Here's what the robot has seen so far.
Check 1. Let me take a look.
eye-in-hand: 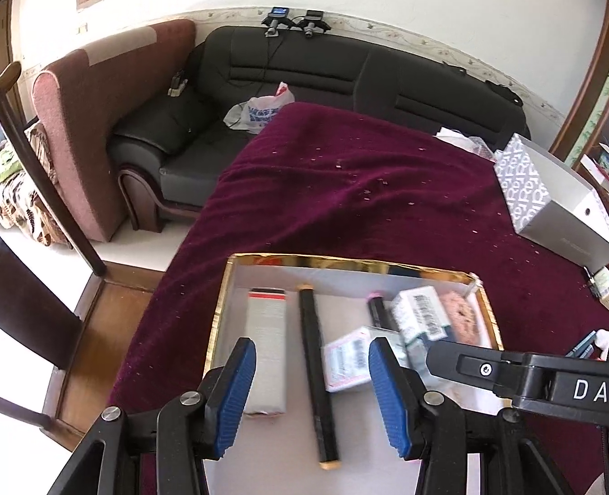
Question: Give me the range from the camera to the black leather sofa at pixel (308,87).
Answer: ~45 inches

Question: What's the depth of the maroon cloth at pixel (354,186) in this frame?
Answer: ~13 inches

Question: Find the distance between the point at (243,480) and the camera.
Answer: ~5 inches

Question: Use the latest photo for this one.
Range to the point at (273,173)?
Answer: ~13 inches

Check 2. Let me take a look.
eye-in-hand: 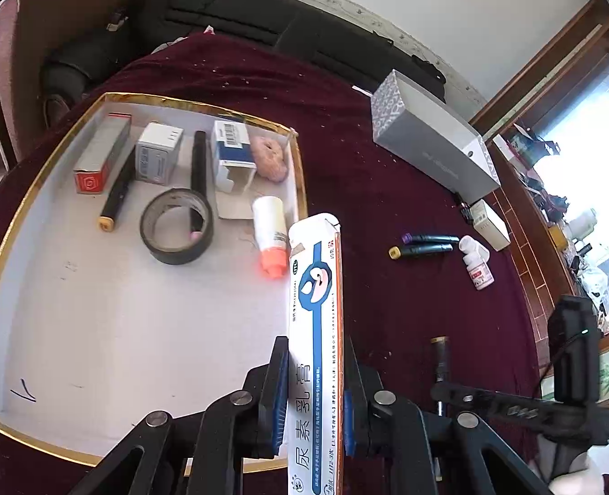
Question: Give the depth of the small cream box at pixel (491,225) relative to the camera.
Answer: ~19 inches

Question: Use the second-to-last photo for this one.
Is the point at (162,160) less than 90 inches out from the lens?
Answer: yep

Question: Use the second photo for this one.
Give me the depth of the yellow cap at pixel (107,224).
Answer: ~7 inches

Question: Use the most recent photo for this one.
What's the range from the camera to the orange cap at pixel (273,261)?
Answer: ~9 inches

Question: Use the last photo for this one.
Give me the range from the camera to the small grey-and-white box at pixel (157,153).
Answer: ~8 inches

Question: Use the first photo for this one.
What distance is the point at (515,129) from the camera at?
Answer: ~43 inches

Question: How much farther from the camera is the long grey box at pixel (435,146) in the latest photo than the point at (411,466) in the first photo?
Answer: 12 inches

